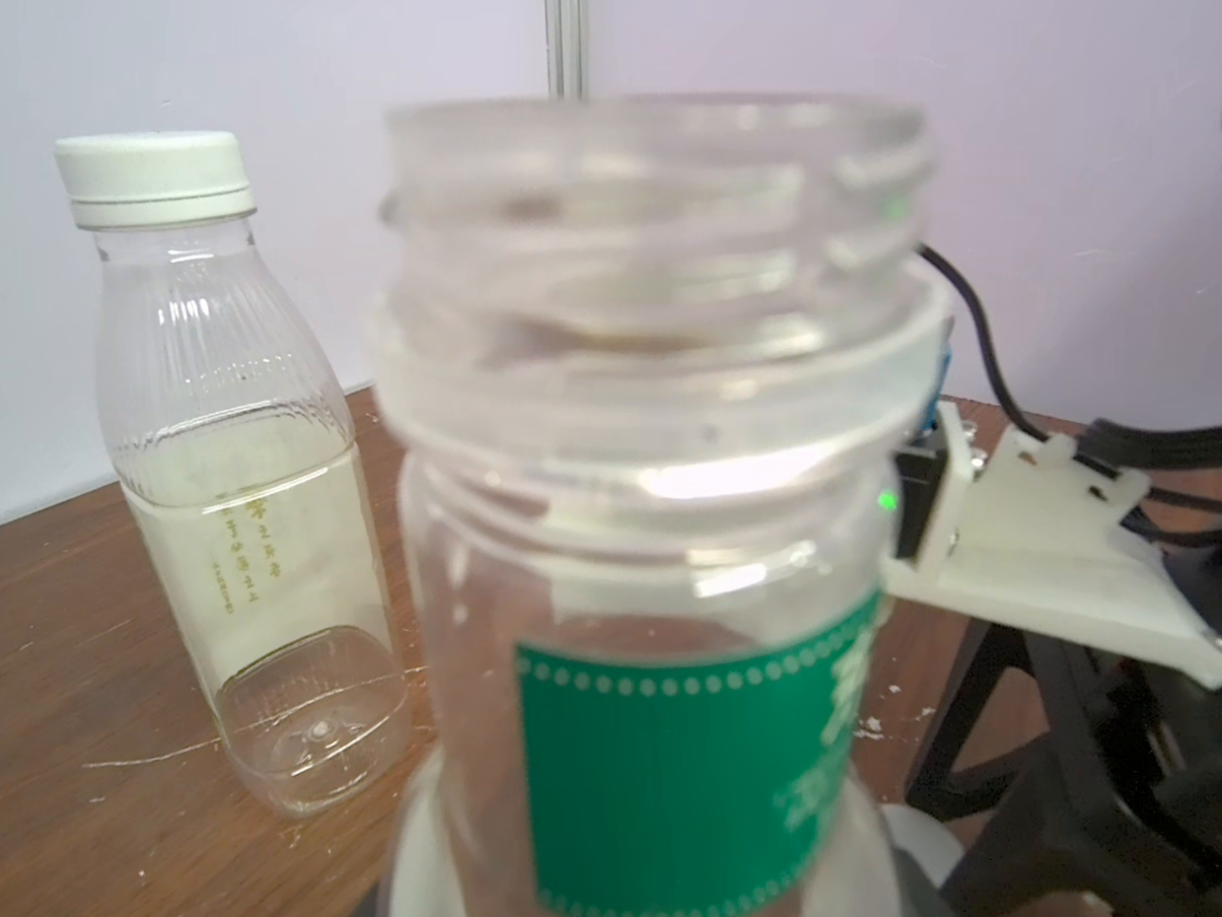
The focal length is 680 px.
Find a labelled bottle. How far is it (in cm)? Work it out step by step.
Pixel: (224, 416)
Endpoints: (116, 135), (362, 785)
Span in the image = sqrt((362 - 116)^2 + (785 - 135)^2) = 695 px
True span ≈ 20.0 cm
Depth = focal length * true span / span in the image = 680 * 20.0 / 695 = 19.6 cm
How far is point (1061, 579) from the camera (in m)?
0.144
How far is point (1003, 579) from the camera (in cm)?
14.3
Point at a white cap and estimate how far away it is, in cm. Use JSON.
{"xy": [156, 179], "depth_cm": 16.1}
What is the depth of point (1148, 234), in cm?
48.4
